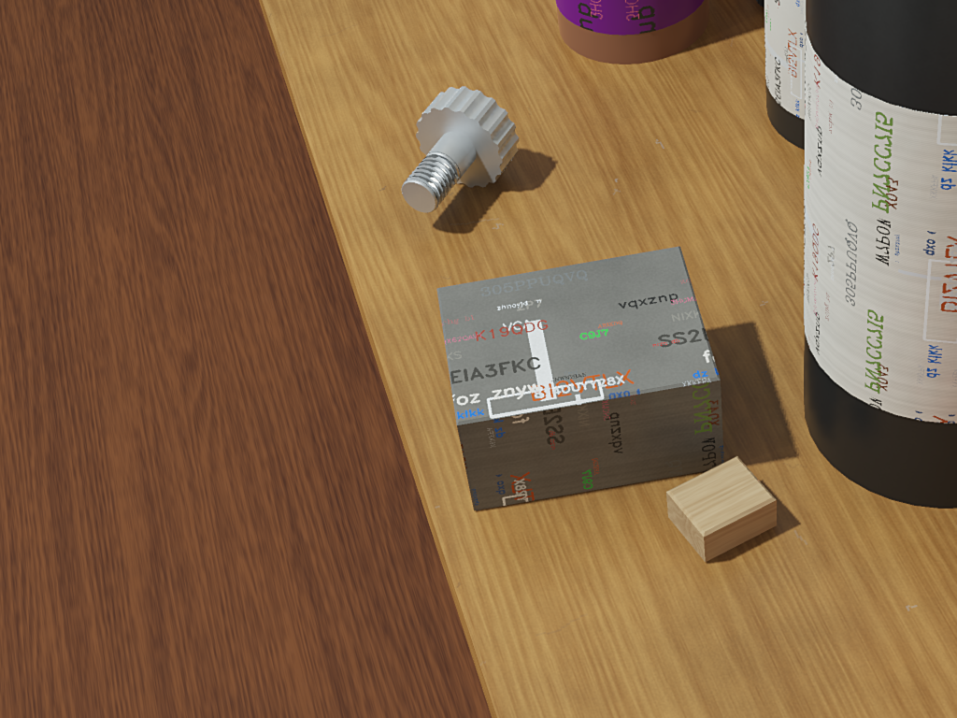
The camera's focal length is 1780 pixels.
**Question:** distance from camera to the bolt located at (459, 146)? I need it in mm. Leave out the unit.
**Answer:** 677

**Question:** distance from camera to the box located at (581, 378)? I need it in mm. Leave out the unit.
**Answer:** 559

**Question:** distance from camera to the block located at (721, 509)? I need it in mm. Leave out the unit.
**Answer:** 552

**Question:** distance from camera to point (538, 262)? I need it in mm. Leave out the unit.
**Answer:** 664

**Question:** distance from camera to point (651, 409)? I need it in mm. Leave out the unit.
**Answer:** 558

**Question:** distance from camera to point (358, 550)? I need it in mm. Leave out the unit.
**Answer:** 1630

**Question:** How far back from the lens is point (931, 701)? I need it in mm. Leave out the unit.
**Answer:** 511

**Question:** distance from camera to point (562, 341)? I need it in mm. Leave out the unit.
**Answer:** 572

